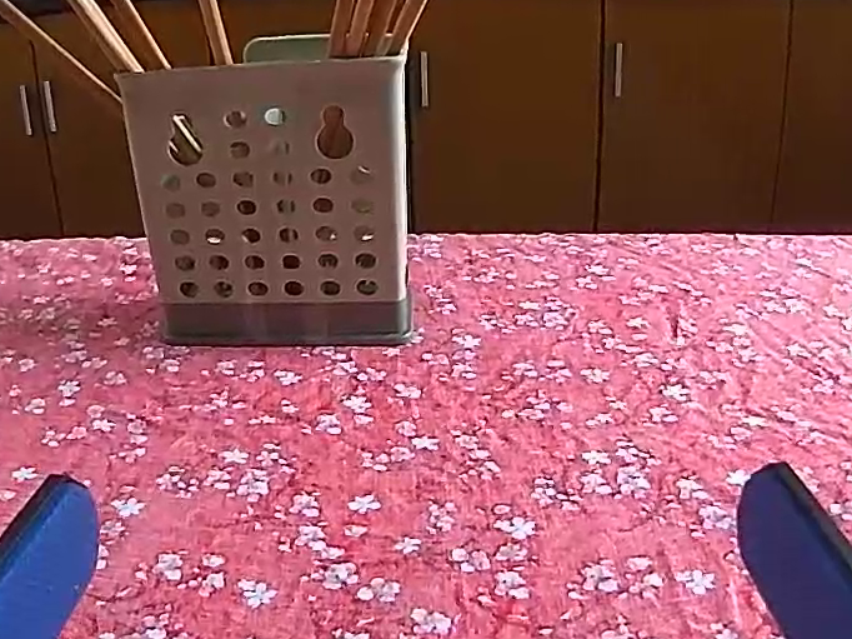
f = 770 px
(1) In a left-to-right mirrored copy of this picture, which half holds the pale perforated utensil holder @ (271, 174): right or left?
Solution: right
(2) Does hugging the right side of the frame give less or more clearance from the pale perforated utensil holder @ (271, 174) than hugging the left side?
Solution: more
